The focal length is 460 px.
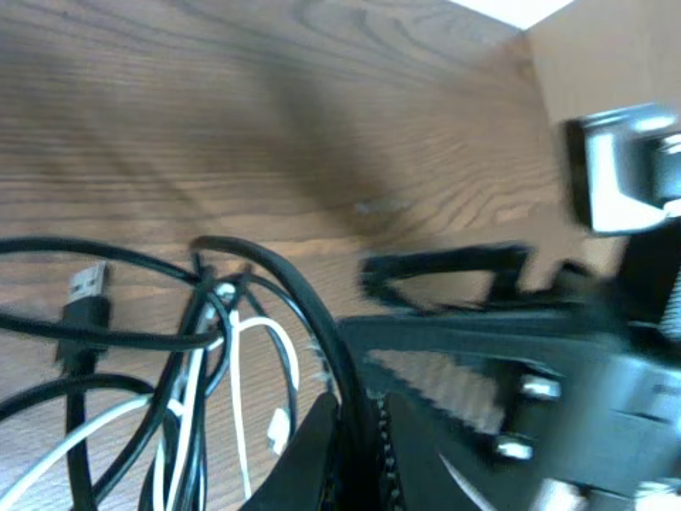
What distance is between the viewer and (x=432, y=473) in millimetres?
64

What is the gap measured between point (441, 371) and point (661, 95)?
0.808 m

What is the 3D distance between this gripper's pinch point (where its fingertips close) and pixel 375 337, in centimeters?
4.4

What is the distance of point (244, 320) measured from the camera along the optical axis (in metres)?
0.386

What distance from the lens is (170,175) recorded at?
370 mm

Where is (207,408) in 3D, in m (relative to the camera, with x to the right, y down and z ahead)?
(-0.100, 0.116, 0.353)

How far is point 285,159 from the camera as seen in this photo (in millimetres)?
444

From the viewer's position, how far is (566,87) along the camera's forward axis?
82.1 centimetres

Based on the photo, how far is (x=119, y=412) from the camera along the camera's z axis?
0.994 ft

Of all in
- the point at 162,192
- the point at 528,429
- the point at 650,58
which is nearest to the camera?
the point at 528,429

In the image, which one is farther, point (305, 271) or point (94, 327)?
point (305, 271)

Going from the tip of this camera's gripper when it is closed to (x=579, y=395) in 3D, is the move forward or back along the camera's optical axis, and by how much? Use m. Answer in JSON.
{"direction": "forward", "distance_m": 0.021}

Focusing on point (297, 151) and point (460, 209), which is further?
point (460, 209)

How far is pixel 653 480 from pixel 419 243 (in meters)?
0.425

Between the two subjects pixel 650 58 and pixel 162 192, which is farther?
pixel 650 58

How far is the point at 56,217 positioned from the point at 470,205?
1.596ft

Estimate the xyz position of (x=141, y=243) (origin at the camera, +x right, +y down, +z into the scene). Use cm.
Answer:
(-14.6, -0.9, 34.5)

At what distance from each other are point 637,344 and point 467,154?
56.1 centimetres

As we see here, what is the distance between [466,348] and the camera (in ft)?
0.414

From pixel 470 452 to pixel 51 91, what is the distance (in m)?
0.352

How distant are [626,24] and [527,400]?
0.853 meters

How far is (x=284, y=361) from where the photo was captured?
401mm

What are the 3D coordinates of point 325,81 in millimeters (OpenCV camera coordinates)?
(-16, -187, 497)

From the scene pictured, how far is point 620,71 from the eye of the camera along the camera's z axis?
75.1cm

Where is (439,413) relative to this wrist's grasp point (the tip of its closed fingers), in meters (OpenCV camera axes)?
(0.027, 0.014, 0.043)

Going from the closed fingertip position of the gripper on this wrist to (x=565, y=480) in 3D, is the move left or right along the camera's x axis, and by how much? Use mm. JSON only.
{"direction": "right", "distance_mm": 58}

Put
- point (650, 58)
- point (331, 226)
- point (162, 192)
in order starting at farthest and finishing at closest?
point (650, 58)
point (331, 226)
point (162, 192)
